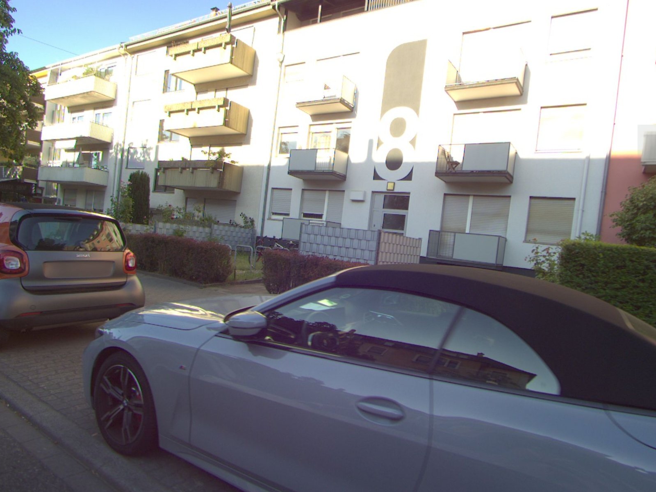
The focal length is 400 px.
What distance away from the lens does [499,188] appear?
13.1 metres

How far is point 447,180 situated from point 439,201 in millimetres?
817

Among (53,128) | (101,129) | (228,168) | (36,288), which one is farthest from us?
(53,128)

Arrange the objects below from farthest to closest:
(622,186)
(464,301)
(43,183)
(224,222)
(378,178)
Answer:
(43,183)
(224,222)
(378,178)
(622,186)
(464,301)

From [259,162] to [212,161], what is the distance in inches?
83.7

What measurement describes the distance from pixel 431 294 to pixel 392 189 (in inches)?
545

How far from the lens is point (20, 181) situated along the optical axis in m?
31.1

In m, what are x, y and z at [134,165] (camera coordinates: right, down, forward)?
(-11.85, -4.76, 25.68)

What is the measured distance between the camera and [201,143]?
2214 centimetres

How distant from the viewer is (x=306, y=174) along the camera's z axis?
1661 centimetres

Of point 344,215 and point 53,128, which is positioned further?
point 53,128

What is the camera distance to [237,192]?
20.0 m

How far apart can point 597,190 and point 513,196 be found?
7.67ft

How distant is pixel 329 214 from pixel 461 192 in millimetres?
5694

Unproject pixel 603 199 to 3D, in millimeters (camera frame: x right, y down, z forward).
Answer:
(7966, -1301, 11314)

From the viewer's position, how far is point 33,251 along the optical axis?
454cm

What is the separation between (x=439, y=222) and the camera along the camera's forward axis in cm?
1427

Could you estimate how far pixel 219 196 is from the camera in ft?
69.1

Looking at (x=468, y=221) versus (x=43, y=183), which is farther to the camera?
(x=43, y=183)

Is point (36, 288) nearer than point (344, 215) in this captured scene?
Yes

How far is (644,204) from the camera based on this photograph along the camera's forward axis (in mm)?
8582

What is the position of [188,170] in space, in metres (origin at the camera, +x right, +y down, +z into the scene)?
(-7.55, -3.93, 22.64)

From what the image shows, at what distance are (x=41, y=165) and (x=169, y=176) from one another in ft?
58.6
